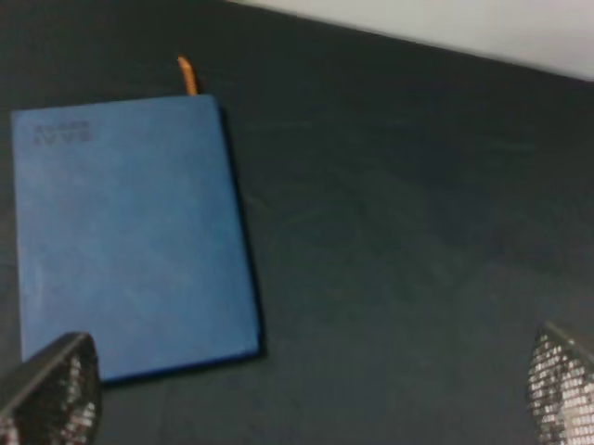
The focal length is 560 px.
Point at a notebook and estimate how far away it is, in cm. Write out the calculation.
Location: (131, 233)
Opposite edges: (116, 101), (147, 377)
Size in pixels = √((147 − 116)² + (377 − 101)²) = 278 px
Real size ≈ 21.9 cm
Distance = focal length × real size / size in pixels = 560 × 21.9 / 278 = 44.1 cm
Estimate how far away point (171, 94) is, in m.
0.487
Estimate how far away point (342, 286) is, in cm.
44.3
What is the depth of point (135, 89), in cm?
48.3
